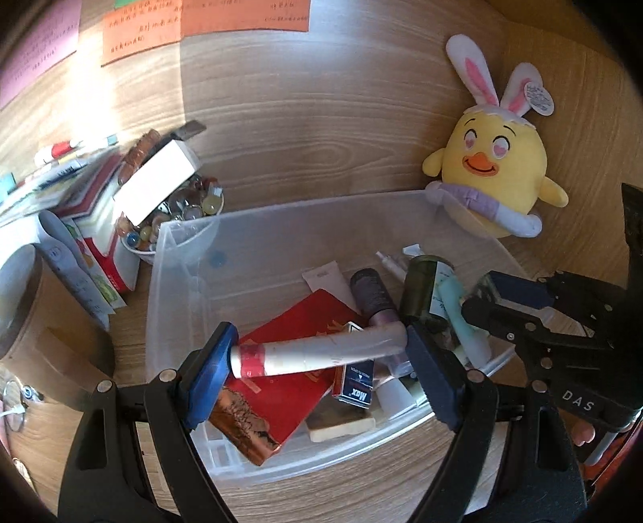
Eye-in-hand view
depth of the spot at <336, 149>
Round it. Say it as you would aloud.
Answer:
Twenty-eight centimetres
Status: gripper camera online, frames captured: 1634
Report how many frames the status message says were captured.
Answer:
1634 frames
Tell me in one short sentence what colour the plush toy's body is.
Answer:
The plush toy's body is yellow.
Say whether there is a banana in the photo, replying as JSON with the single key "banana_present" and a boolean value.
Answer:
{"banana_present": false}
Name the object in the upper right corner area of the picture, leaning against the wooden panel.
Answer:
A plush chick with bunny ears
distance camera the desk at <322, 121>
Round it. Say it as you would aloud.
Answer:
Twenty-five centimetres
